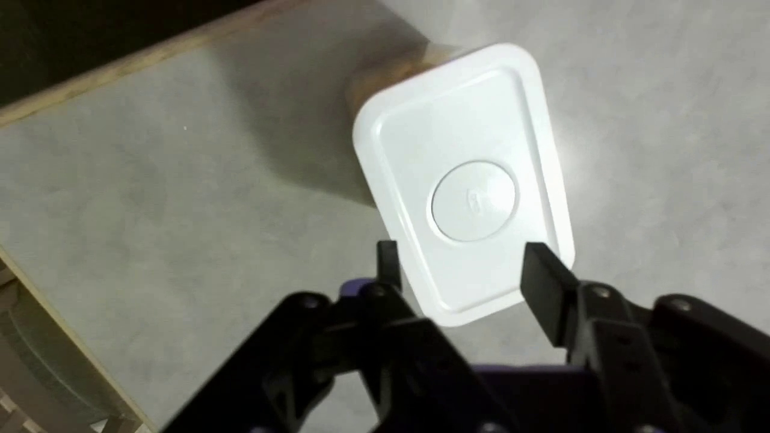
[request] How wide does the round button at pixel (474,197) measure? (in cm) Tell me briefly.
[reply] 4.9 cm wide.
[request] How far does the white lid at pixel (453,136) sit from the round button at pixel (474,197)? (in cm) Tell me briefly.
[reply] I get 3.9 cm.
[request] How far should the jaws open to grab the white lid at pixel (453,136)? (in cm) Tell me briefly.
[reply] Roughly 10.5 cm.
